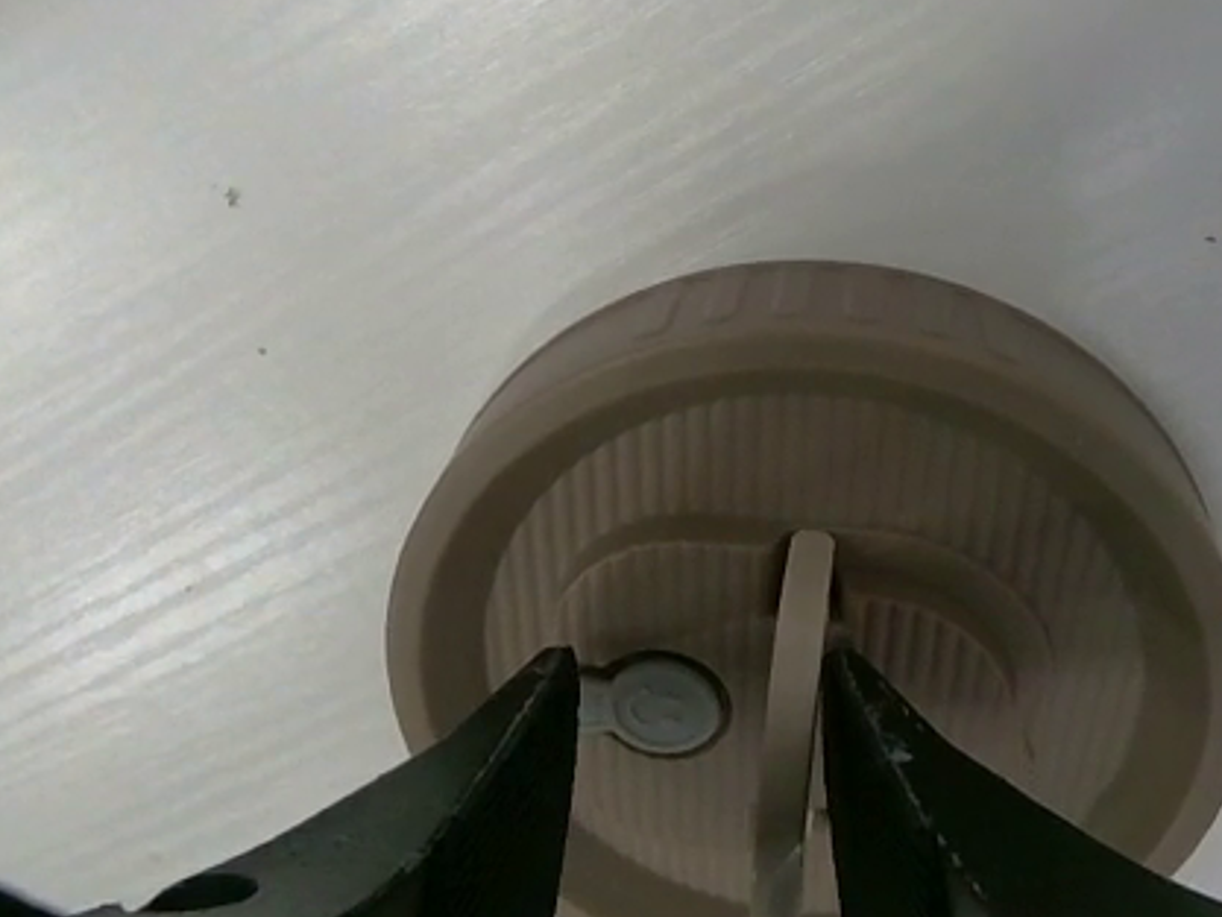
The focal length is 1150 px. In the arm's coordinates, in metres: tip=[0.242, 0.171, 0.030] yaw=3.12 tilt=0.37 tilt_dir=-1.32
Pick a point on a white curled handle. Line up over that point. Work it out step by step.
White curled handle: pixel (789, 736)
Spot straight below the gripper: (692, 667)
Gap right in the picture: about 0.013 m
Gap up in the picture: about 0.003 m
Picture right, in the arm's axes = (cos(yaw), sin(yaw)) = (cos(3.12), sin(3.12)) = (-1.000, 0.022)
Picture up, in the arm's axes = (-sin(yaw), cos(yaw)) = (-0.022, -1.000)
Move = gap right * picture right + gap up * picture up = 0.013 * (-1.000, 0.022) + 0.003 * (-0.022, -1.000) = (-0.013, -0.003) m
Goal = tip + move = (0.242, 0.171) + (-0.013, -0.003) = (0.229, 0.168) m
Length of the move = sqrt((-0.013)^2 + (-0.003)^2) = 0.013 m
Lined up already (within 0.02 m)? 0.013 < 0.02, so yes
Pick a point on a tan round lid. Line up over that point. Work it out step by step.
Tan round lid: pixel (1030, 578)
Spot straight below the gripper: (692, 667)
Gap right in the picture: about 0.042 m
Gap up in the picture: about 0.015 m
Picture right, in the arm's axes = (cos(yaw), sin(yaw)) = (cos(3.12), sin(3.12)) = (-1.000, 0.022)
Picture up, in the arm's axes = (-sin(yaw), cos(yaw)) = (-0.022, -1.000)
Move = gap right * picture right + gap up * picture up = 0.042 * (-1.000, 0.022) + 0.015 * (-0.022, -1.000) = (-0.042, -0.014) m
Goal = tip + move = (0.242, 0.171) + (-0.042, -0.014) = (0.200, 0.157) m
Length of the move = sqrt((-0.042)^2 + (-0.014)^2) = 0.044 m
Lined up already (within 0.02 m)? 0.044 >= 0.02, so no
